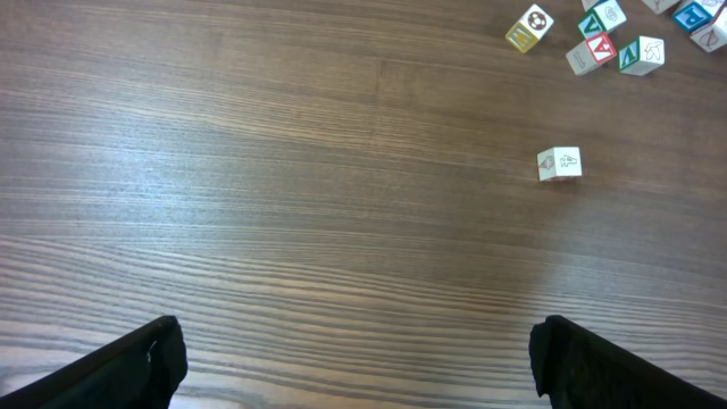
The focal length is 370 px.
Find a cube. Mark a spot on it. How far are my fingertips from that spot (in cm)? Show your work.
Where the fingertips would meet: pixel (361, 336), depth ≈ 9.5 cm
Cube: pixel (559, 160), depth ≈ 37.5 cm
Forward = object depth - fingertip depth = 37.5 - 9.5 = 28.0 cm
Right of the fingertips ≈ 20.0 cm
Down from the fingertips ≈ -7.9 cm
Distance = √(forward² + right² + down²) = √(28.0² + 20.0² + (-7.9)²) = 35.3 cm
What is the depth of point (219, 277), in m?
0.341
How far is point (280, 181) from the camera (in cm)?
36.0
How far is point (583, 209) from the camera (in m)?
0.401
